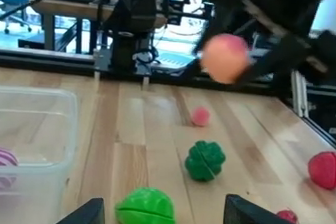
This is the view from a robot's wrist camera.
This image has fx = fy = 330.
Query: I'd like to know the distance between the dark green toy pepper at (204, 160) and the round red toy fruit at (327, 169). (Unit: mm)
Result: approx 168mm
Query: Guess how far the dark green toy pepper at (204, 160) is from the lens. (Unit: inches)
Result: Roughly 15.2in from the viewpoint.
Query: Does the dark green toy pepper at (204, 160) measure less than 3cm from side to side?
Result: No
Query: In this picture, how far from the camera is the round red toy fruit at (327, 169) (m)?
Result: That's 0.414m.
